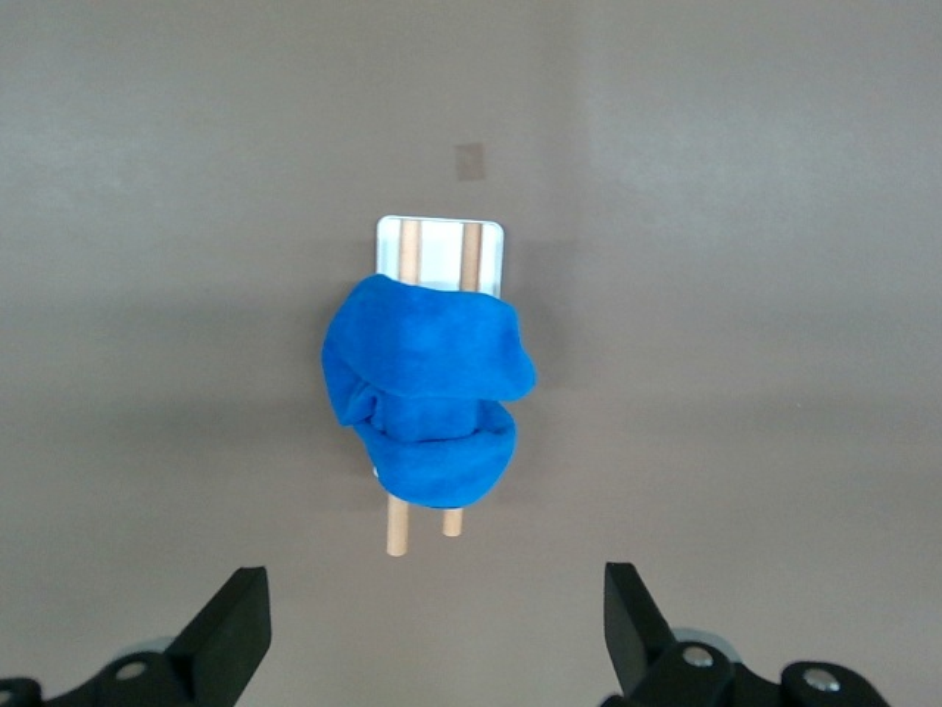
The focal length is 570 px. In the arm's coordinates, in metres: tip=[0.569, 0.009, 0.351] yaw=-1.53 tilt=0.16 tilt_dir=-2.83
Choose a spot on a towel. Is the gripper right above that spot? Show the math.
Towel: at (420, 361)
Spot straight below the gripper: (445, 374)
Error right in the picture ~ -0.017 m
Error up in the picture ~ 0.010 m
Picture right, in the arm's axes = (cos(yaw), sin(yaw)) = (cos(-1.53), sin(-1.53)) = (0.041, -0.999)
Picture up, in the arm's axes = (-sin(yaw), cos(yaw)) = (0.999, 0.041)
Move = error right * picture right + error up * picture up = -0.017 * (0.041, -0.999) + 0.010 * (0.999, 0.041) = (0.009, 0.017) m
New position = tip + move = (0.569, 0.009) + (0.009, 0.017) = (0.578, 0.026) m
Distance to move = sqrt(0.009**2 + 0.017**2) = 0.019 m
Lined up (within 0.02 m)? 0.019 < 0.02, so yes
